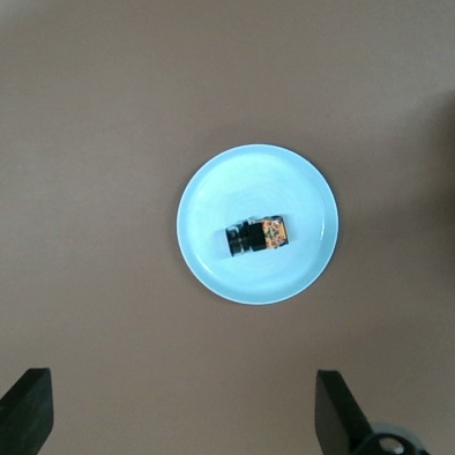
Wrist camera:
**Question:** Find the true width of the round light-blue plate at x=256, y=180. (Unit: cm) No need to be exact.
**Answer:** About 19 cm across.

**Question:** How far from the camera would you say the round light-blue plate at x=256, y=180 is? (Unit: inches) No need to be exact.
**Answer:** Depth: 21 in.

